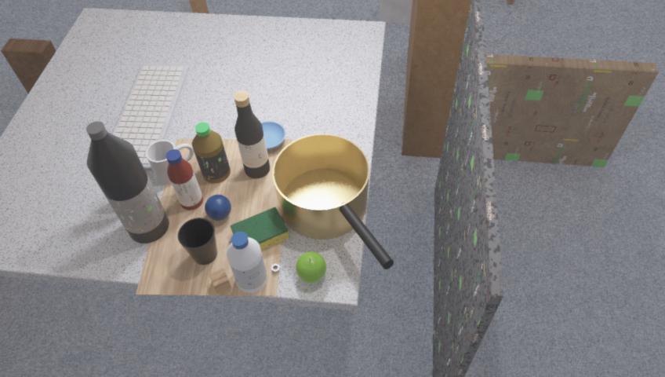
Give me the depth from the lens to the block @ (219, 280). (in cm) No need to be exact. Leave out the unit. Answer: 107
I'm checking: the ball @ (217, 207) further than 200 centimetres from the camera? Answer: Nope.
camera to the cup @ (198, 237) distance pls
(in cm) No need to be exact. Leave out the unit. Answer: 114
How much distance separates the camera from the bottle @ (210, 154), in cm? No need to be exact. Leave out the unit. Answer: 118
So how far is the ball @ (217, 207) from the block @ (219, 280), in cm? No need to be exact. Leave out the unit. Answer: 16
